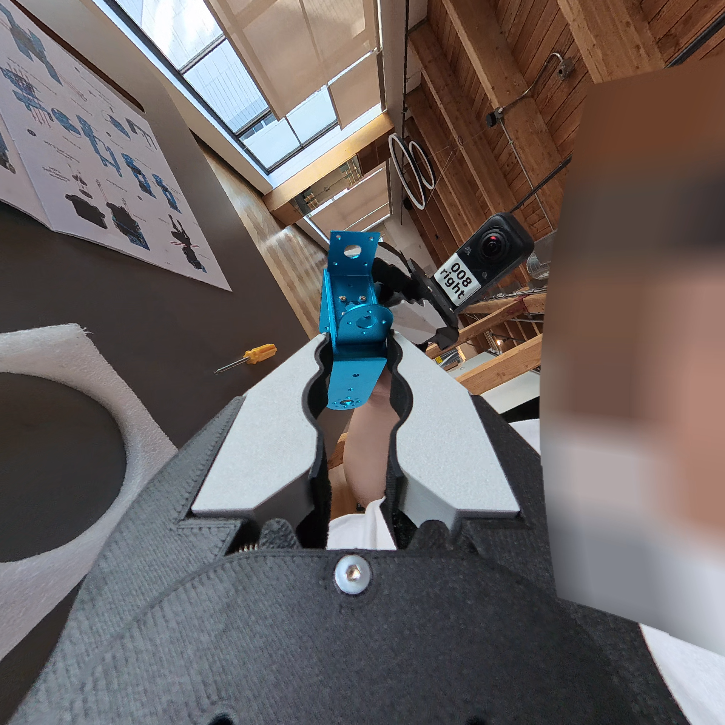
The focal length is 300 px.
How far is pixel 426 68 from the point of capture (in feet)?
13.720

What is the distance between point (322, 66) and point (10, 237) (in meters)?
5.458

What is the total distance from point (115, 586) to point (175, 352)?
9.91 inches

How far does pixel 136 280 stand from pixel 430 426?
299 mm

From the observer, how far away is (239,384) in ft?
1.083

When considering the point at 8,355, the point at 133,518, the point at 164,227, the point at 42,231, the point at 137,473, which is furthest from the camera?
the point at 164,227

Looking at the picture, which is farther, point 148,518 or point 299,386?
point 299,386

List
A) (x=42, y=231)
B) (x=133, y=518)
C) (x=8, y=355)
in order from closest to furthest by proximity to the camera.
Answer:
1. (x=133, y=518)
2. (x=8, y=355)
3. (x=42, y=231)

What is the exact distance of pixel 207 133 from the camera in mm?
3926

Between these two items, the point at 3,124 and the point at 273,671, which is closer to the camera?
the point at 273,671

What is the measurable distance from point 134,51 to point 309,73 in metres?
2.133

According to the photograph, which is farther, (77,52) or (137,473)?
(77,52)

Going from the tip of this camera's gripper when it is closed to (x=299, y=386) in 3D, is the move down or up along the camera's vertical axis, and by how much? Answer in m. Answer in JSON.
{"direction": "down", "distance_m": 0.022}

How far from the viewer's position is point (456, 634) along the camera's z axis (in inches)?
1.72

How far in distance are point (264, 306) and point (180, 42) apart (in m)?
4.579

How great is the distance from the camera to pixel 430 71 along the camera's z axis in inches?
164.58

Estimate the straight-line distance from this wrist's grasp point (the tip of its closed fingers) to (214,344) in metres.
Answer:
0.233

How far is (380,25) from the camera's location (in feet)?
12.403

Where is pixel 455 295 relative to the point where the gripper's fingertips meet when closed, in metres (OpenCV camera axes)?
(0.088, -0.049, 0.132)

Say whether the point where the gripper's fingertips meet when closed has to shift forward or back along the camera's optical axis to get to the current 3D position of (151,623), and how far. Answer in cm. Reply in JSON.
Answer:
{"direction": "back", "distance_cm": 10.8}

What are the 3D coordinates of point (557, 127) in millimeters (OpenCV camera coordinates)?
(1906, -2293, 2972)

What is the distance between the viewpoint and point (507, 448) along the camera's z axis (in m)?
0.077

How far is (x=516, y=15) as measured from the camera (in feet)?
9.092

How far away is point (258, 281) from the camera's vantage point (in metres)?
0.531

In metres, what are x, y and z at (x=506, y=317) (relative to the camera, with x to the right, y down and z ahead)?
(2.159, -0.669, 4.547)

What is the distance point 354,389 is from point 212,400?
17.8 cm

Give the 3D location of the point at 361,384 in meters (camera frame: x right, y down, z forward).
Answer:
(0.000, 0.011, 0.159)
